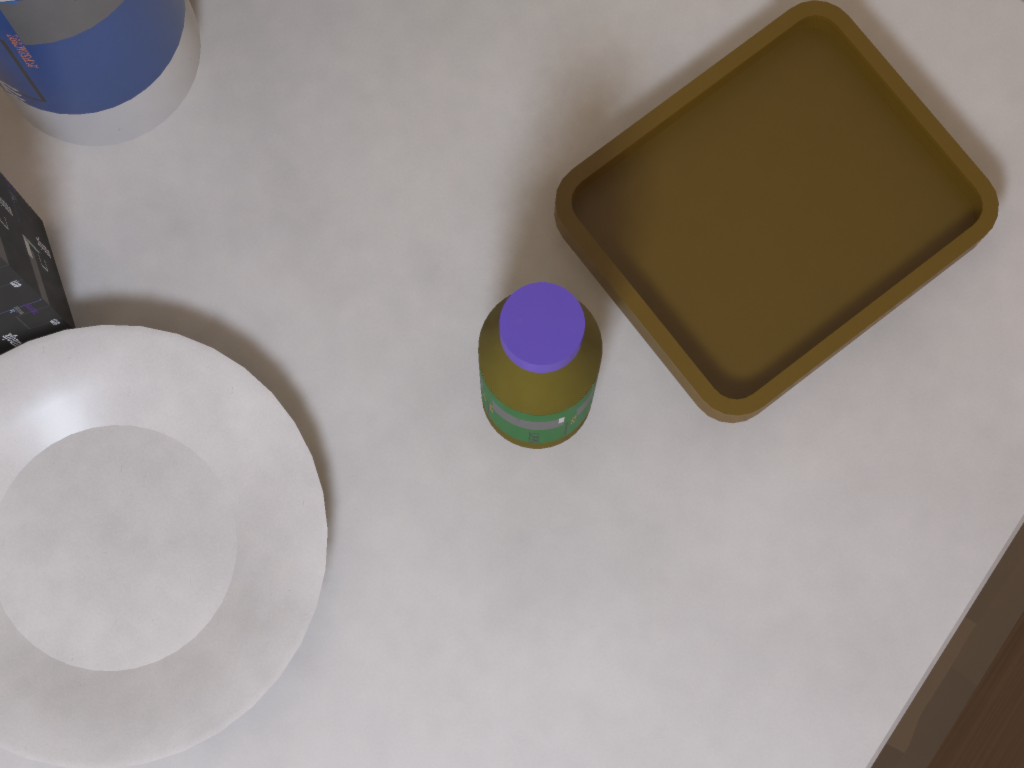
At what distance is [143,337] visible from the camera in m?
0.762

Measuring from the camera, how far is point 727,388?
0.776 metres

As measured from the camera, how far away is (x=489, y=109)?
0.803 m

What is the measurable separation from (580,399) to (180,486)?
0.589ft

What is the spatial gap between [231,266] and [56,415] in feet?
0.314

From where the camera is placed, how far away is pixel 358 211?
794 mm

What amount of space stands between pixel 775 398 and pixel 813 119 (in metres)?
0.126

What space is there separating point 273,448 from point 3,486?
0.372 ft

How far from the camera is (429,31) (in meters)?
0.810

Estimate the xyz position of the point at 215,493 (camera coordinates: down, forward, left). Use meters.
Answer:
(0.045, 0.766, 0.122)

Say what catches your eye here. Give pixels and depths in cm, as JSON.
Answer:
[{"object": "bottle", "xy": [539, 365], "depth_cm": 65.0}, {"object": "tray", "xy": [774, 210], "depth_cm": 79.1}]

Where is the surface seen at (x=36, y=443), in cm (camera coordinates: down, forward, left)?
(2.5, 76.8, 19.6)

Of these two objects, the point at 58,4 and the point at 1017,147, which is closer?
the point at 58,4

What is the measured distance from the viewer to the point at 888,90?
0.791 metres

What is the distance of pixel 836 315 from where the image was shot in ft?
2.565

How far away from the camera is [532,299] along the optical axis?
654 mm

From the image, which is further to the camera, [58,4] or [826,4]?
[826,4]
